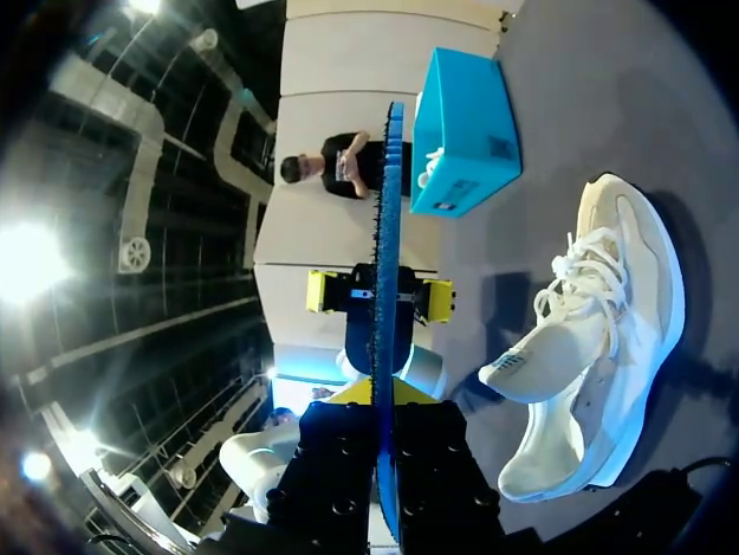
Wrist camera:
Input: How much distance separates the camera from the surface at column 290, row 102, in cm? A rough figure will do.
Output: The distance between the lens and the surface at column 290, row 102 is 160cm.
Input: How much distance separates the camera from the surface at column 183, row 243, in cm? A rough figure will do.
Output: The distance between the lens and the surface at column 183, row 243 is 364cm.
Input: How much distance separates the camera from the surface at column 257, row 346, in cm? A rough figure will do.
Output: The distance between the lens and the surface at column 257, row 346 is 570cm.
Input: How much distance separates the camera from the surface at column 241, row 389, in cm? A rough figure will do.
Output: The distance between the lens and the surface at column 241, row 389 is 506cm.
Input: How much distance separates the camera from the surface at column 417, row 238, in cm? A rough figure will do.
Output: The distance between the lens and the surface at column 417, row 238 is 171cm.
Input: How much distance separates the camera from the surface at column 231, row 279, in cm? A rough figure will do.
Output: The distance between the lens and the surface at column 231, row 279 is 492cm.
